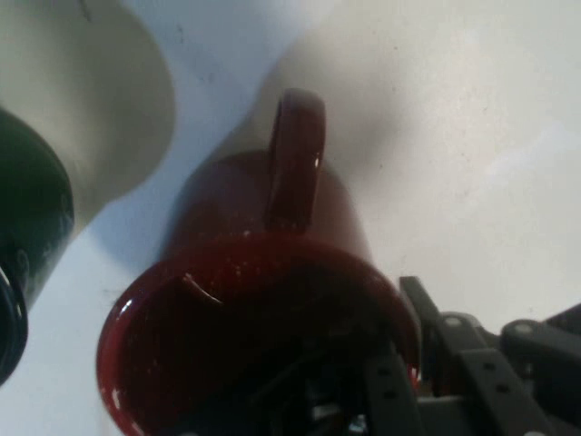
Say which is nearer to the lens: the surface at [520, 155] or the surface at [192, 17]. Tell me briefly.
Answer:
The surface at [192, 17] is closest.
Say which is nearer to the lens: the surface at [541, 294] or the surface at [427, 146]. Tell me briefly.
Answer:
The surface at [427, 146] is closest.
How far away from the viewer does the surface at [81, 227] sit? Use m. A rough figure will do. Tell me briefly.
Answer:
It's about 0.24 m away.
